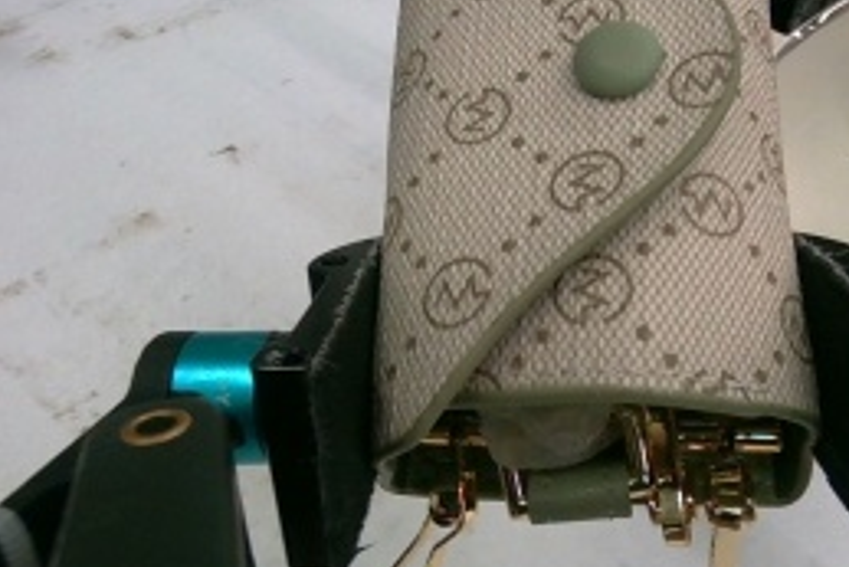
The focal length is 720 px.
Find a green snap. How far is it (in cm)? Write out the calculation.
Location: (621, 54)
Edge pixels: (575, 60), (663, 60)
Span in the image = 663 - 575 = 88 px
True span: about 1.1 cm
Distance from the camera = focal length * true span / span in the image = 720 * 1.1 / 88 = 9.0 cm
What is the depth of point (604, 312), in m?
0.082
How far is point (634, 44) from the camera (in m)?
0.088
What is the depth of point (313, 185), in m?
0.299
